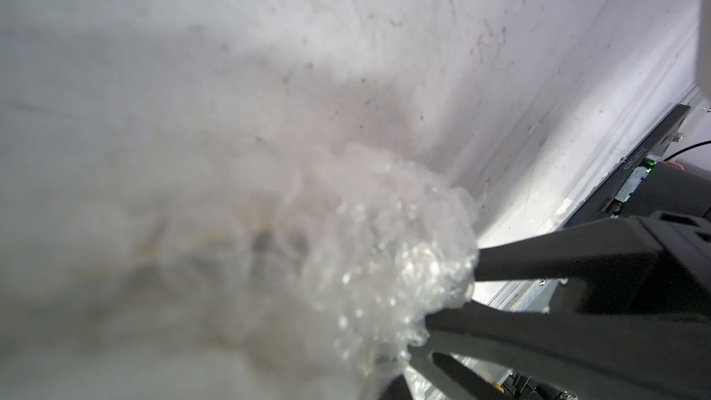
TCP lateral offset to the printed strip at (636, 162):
right 27.9 cm
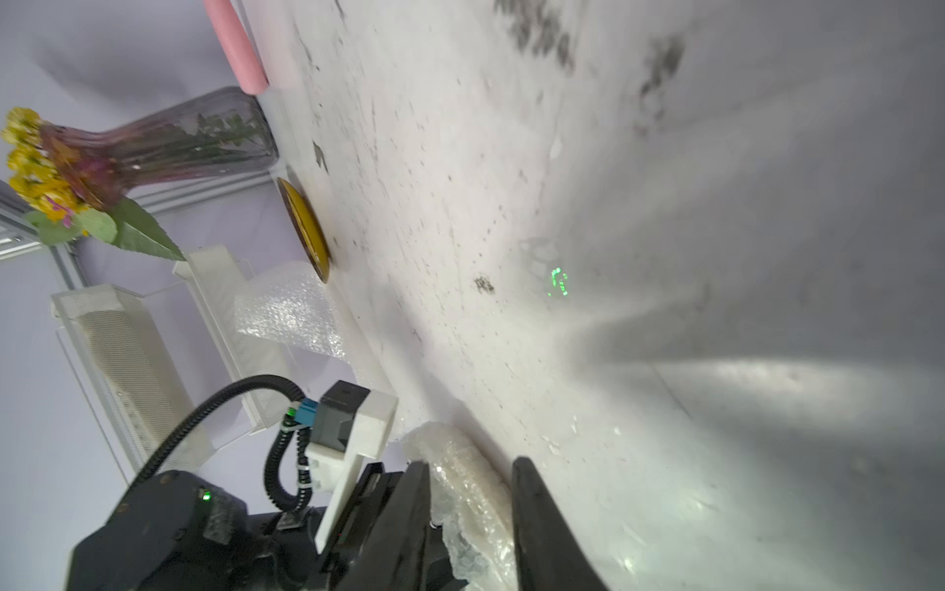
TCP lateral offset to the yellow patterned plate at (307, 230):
left 21.4 cm
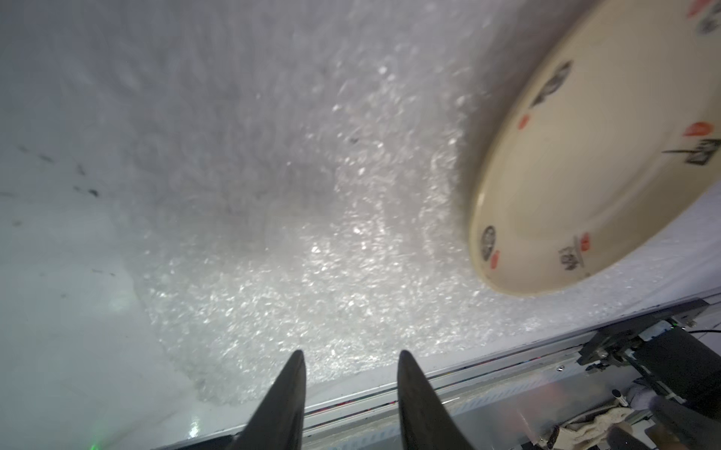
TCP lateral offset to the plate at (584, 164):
right 12.4 cm
